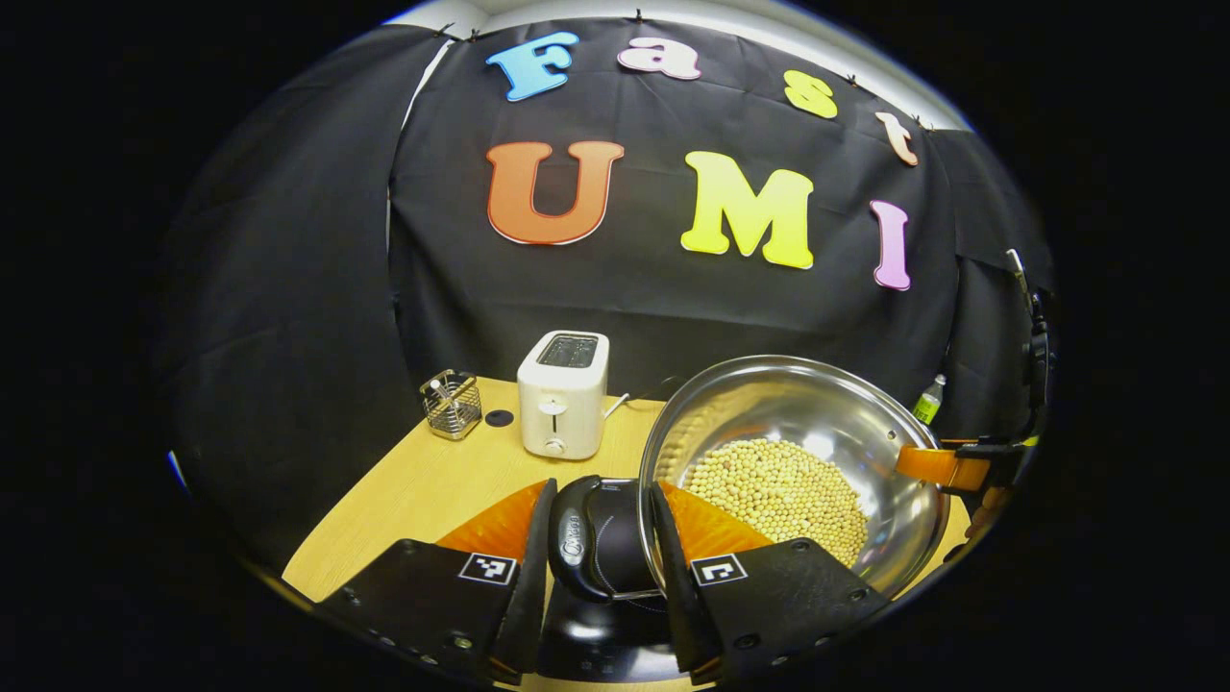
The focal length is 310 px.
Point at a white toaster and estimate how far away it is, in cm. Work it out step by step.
Position in the image: (561, 373)
Edges: (519, 391), (603, 397)
Span in pixels = sqrt((603 - 519)^2 + (397 - 391)^2) = 84 px
Real span ≈ 11.4 cm
Distance = focal length * real span / span in pixels = 310 * 11.4 / 84 = 42.1 cm
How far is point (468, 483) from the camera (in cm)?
35.8
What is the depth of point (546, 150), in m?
0.530
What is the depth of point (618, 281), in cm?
65.0
